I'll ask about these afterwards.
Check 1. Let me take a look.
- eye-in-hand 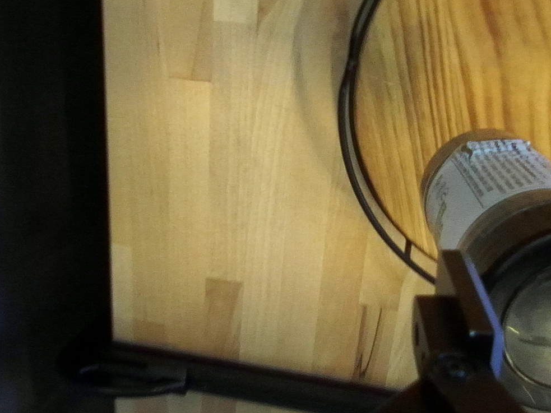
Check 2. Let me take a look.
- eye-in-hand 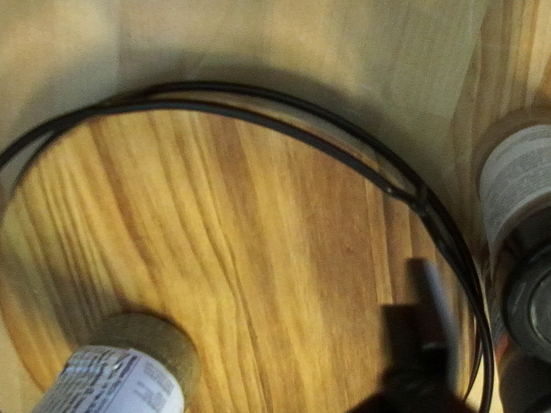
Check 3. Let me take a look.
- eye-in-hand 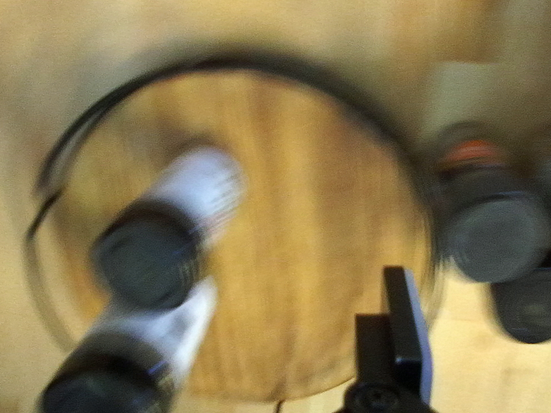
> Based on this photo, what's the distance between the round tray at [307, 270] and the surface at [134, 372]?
I'd say 130 mm.
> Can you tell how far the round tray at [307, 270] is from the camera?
Around 361 mm.
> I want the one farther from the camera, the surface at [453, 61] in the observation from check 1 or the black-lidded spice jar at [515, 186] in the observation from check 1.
The surface at [453, 61] in the observation from check 1 is further away.
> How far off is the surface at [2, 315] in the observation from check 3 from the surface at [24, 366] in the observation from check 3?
They're about 46 mm apart.
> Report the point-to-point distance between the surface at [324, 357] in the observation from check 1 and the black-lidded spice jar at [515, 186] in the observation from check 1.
284 mm or so.
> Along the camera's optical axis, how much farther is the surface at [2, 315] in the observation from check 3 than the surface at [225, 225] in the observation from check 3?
Roughly 83 mm farther from the camera.
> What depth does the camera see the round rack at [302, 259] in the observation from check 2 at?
249 mm or so.
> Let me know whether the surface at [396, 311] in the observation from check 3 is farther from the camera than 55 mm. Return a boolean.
true
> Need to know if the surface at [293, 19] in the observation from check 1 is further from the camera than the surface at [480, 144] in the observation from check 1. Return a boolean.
true
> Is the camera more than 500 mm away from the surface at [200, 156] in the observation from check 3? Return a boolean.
false
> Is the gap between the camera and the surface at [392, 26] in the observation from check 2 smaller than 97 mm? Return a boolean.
false
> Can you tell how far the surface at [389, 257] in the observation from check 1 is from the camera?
I'd estimate 395 mm.
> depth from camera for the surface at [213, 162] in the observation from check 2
240 mm from the camera.
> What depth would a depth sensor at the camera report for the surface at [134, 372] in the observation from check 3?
Somewhere near 267 mm.
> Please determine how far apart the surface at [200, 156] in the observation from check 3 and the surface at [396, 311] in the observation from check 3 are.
Straight line: 215 mm.
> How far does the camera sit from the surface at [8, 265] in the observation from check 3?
Roughly 421 mm from the viewpoint.
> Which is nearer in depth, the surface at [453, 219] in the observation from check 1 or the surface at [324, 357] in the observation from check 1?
The surface at [453, 219] in the observation from check 1.
